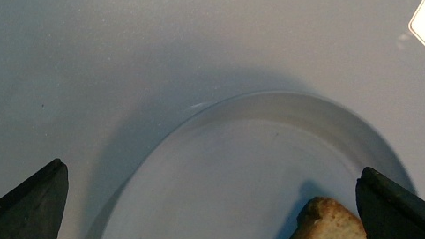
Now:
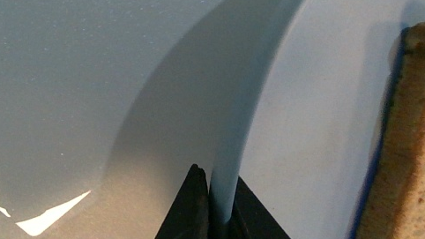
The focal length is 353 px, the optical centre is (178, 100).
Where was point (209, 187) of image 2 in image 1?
on the gripper
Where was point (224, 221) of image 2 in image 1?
on the gripper
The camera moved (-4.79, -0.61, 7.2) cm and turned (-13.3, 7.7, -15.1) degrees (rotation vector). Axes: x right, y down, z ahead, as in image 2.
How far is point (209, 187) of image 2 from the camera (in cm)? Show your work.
In image 1: it moves with the camera, so can't triangulate
Estimated depth: about 8.6 cm
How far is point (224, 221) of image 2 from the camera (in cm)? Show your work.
In image 1: it moves with the camera, so can't triangulate
Estimated depth: about 7.7 cm
